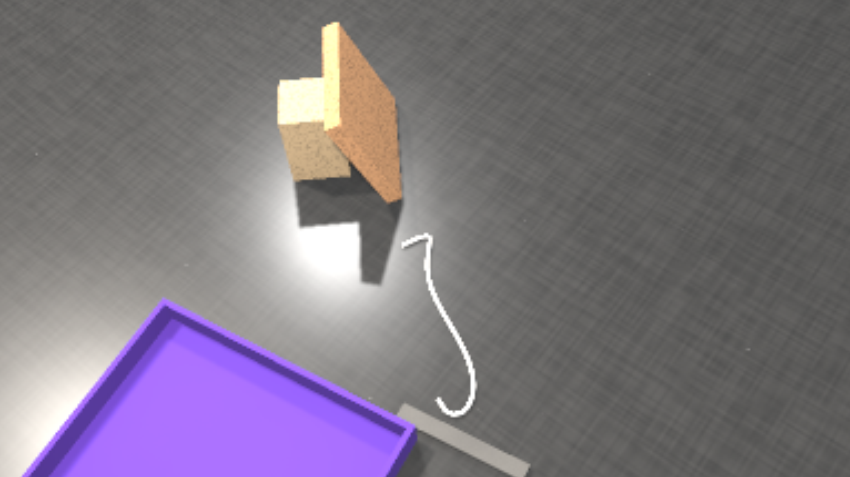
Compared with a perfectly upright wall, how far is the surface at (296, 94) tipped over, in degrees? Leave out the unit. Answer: 90
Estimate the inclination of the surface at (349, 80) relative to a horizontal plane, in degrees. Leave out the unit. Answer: 67
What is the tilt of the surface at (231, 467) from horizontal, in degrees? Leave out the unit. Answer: 0
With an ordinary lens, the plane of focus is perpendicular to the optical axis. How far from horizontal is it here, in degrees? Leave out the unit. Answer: 34
